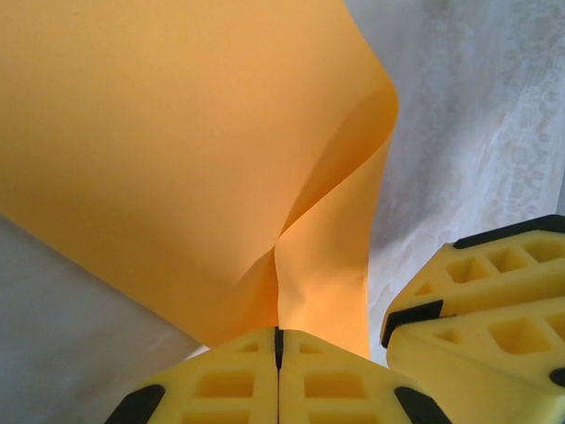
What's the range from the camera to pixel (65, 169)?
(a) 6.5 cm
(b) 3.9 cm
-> (a) 6.5 cm
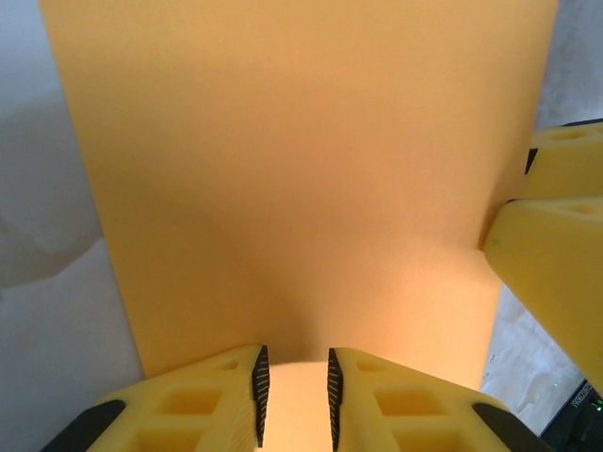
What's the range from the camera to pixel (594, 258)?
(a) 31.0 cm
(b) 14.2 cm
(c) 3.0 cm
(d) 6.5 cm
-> (d) 6.5 cm
